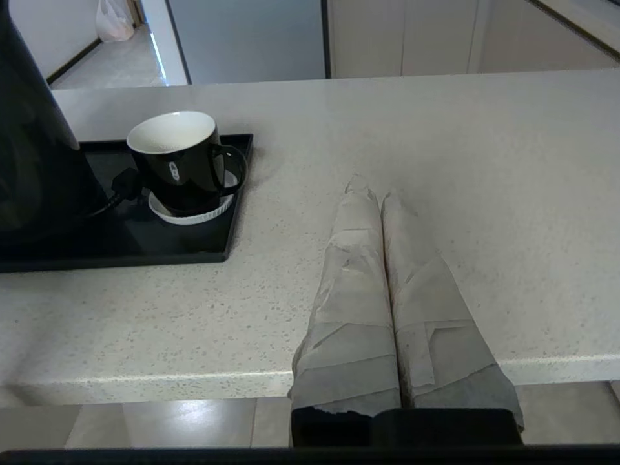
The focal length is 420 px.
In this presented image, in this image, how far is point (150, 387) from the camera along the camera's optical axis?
0.34 m

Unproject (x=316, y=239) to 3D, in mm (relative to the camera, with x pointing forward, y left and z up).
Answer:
(432, -7, -7)

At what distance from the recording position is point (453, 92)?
0.68m

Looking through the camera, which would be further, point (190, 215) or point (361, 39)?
point (361, 39)

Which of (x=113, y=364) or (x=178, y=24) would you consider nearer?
(x=113, y=364)

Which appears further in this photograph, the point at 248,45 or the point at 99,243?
the point at 248,45

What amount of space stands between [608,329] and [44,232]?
56.2cm

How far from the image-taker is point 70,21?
3428mm

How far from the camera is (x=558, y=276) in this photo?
1.250 feet

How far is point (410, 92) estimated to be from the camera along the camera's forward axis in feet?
2.23

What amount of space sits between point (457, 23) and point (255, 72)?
0.92 meters

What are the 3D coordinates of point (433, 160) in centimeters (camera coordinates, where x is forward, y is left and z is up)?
(52.8, -16.0, 9.4)

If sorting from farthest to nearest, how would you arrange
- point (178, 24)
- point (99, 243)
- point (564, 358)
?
point (178, 24) > point (99, 243) > point (564, 358)

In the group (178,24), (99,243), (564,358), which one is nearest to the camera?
(564,358)

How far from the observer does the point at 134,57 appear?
334.6 centimetres

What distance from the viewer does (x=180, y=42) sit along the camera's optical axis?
177.7cm

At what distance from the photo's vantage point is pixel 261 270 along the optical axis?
0.41m

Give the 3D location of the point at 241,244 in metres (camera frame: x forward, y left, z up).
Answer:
(0.439, 0.070, -0.012)

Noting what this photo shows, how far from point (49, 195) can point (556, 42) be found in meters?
1.35

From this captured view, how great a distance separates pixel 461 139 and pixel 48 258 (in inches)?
20.34

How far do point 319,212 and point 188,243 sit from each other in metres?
0.14

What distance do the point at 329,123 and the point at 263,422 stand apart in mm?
848

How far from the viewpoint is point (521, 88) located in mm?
680
